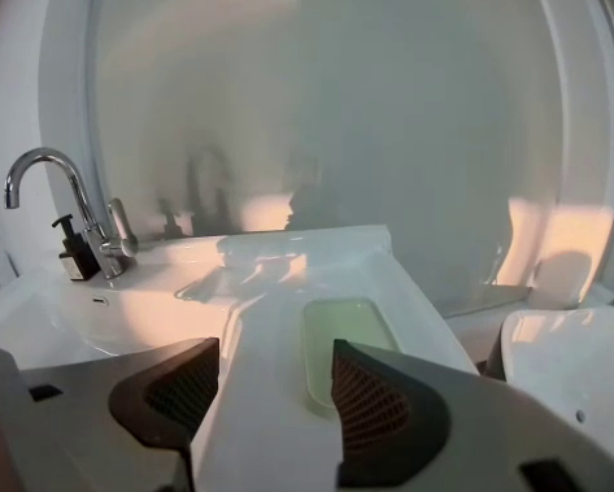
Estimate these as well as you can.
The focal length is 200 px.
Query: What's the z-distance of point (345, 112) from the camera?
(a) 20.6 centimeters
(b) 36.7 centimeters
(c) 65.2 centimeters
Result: (b) 36.7 centimeters
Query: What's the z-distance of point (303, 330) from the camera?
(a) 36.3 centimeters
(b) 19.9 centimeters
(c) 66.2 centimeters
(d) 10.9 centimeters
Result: (b) 19.9 centimeters
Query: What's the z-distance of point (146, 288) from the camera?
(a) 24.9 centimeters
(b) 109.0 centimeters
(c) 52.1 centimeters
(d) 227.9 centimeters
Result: (a) 24.9 centimeters
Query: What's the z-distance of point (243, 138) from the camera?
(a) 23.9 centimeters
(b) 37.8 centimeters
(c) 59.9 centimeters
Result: (b) 37.8 centimeters
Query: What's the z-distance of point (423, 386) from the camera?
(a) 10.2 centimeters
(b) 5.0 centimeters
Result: (b) 5.0 centimeters
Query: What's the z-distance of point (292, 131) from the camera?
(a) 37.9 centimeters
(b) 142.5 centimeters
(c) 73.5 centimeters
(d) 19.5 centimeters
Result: (a) 37.9 centimeters
